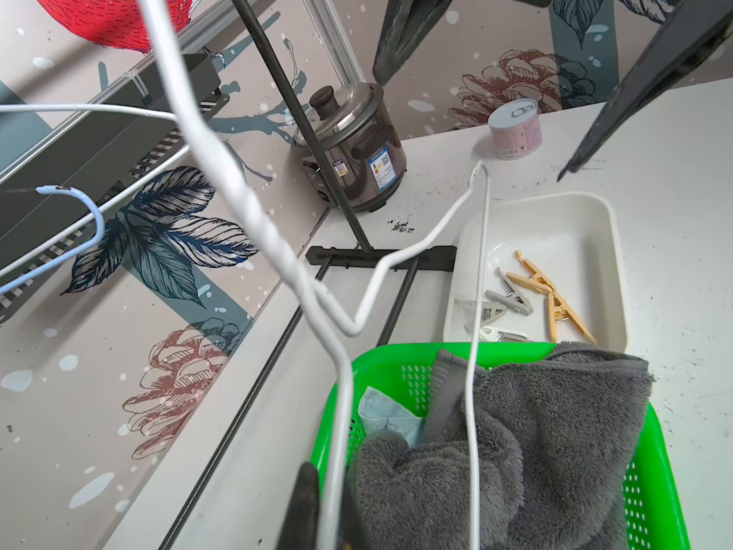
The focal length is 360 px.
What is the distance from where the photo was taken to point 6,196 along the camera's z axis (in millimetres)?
383

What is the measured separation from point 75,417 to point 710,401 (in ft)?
2.50

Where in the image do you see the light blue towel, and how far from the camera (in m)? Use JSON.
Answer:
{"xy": [386, 414], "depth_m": 0.394}

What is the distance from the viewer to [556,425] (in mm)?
266

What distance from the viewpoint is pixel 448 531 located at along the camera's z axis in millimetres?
221

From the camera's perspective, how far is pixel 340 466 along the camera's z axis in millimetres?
88

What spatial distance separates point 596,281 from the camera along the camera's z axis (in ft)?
1.50

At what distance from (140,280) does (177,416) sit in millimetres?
246

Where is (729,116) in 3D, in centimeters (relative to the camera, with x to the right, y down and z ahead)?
(46.8, -19.4, 53.6)

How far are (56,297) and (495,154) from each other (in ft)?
2.50

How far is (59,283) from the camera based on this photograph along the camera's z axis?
47.6cm

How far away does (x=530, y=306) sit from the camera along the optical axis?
46.6 centimetres

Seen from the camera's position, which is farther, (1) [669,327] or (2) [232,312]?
(2) [232,312]

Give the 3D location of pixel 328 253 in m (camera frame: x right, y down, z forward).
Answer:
(-0.078, -0.040, 0.695)

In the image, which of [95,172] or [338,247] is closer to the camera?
[95,172]

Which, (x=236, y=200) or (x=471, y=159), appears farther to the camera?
(x=471, y=159)

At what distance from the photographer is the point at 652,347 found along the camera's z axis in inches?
15.57

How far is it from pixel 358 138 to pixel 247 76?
272 mm
